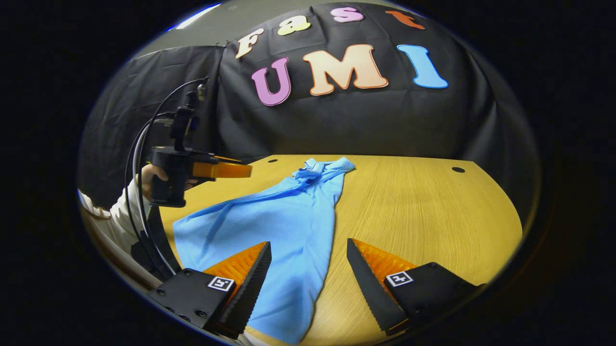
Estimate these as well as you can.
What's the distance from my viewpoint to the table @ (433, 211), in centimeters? 22.6 cm
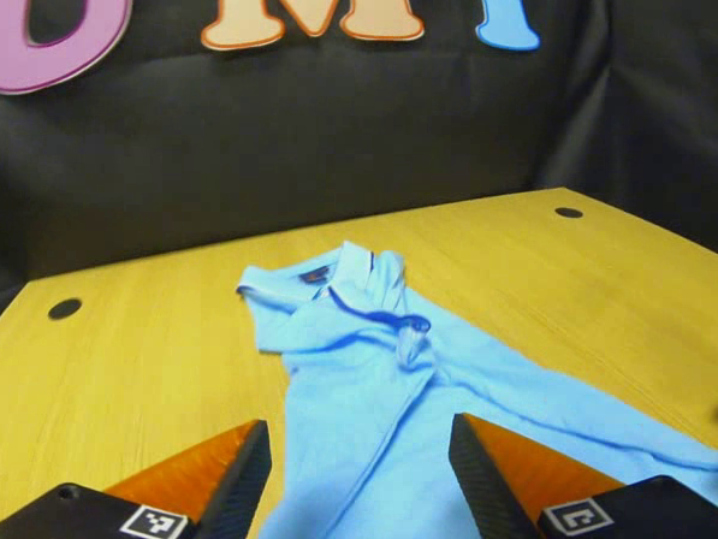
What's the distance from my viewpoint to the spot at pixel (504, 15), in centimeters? 48.6 cm
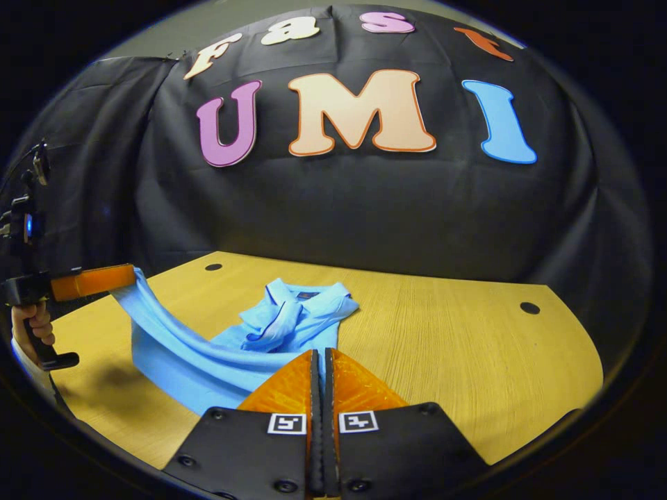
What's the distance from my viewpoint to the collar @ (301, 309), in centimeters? 35.8 cm
